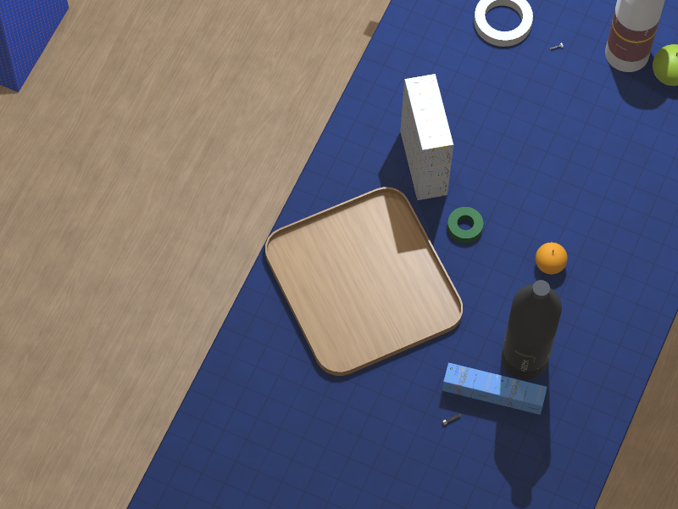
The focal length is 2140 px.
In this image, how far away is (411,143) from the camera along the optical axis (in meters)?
4.060

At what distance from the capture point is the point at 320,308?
4015mm

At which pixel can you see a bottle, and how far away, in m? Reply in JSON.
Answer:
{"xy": [530, 330], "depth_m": 3.760}

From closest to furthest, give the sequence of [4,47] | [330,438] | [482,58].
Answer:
[330,438], [482,58], [4,47]

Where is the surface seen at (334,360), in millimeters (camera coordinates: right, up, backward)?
(-9, -197, -3969)

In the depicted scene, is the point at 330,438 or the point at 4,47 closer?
the point at 330,438

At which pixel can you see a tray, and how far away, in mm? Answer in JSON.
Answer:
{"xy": [363, 281], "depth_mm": 4040}

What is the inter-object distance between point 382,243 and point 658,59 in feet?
2.165

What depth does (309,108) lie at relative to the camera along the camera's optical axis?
16.579ft

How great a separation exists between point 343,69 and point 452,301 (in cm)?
121.4

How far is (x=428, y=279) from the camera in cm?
404.3

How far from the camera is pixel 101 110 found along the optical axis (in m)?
5.043

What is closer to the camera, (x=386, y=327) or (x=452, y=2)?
(x=386, y=327)

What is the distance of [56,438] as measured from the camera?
468.9cm

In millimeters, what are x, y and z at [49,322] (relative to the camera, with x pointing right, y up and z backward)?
(-650, -153, -4807)

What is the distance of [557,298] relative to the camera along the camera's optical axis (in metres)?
3.761

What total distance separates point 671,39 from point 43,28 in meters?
1.566

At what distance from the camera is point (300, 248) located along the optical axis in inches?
160.16

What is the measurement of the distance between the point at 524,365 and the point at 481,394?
96 mm
